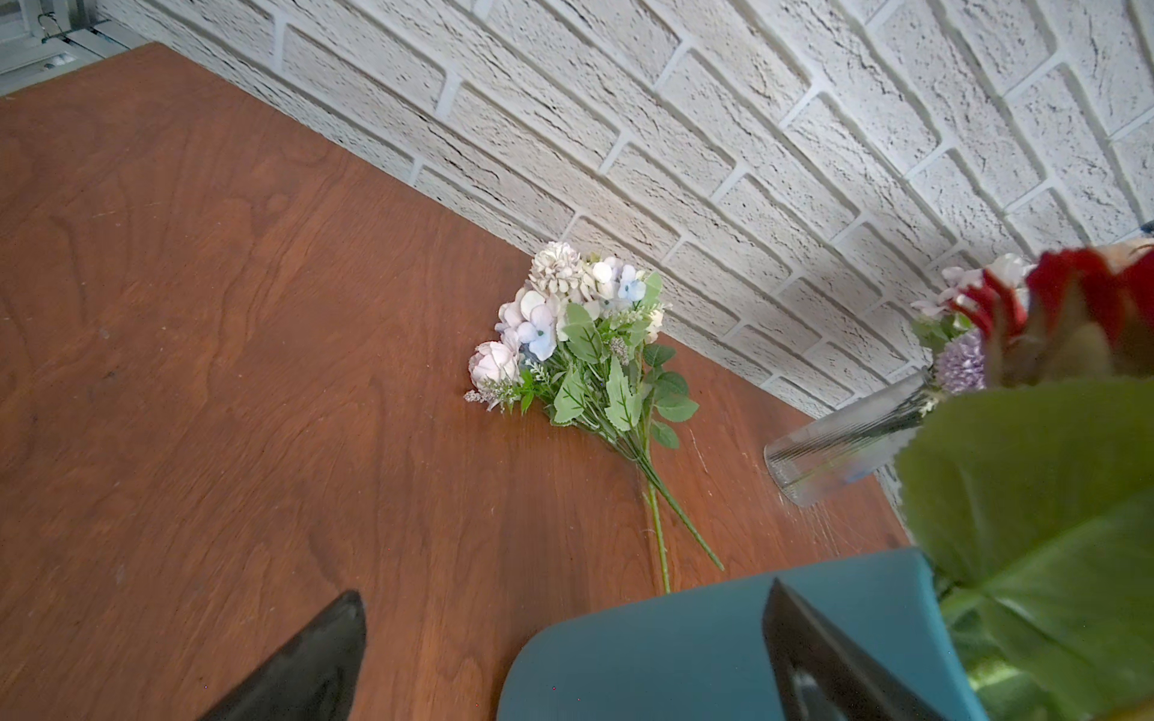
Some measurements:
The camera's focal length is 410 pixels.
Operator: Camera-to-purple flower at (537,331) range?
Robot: Roughly 32.9 cm from the viewpoint.
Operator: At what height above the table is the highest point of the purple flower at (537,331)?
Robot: Its top is 7.0 cm up.
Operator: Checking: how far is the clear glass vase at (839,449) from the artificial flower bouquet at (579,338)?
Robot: It's about 37.0 cm.
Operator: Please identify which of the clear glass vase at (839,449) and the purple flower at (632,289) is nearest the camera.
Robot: The purple flower is closer.
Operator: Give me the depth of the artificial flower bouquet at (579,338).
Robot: That's 33.5 cm.
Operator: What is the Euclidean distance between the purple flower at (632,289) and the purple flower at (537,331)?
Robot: That's roughly 10.3 cm.
